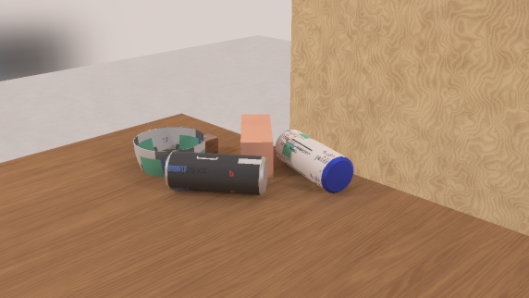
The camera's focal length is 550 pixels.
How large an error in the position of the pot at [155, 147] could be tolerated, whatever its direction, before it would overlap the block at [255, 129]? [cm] 5.4
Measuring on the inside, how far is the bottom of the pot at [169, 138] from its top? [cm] 3.5
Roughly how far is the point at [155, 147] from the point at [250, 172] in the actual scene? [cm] 22.3
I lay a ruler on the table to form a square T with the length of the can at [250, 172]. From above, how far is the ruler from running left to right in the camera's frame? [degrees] 82
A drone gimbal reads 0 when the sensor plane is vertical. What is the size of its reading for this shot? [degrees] 21
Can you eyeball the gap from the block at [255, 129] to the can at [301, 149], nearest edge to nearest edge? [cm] 0.5
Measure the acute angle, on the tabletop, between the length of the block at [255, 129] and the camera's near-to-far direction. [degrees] 2
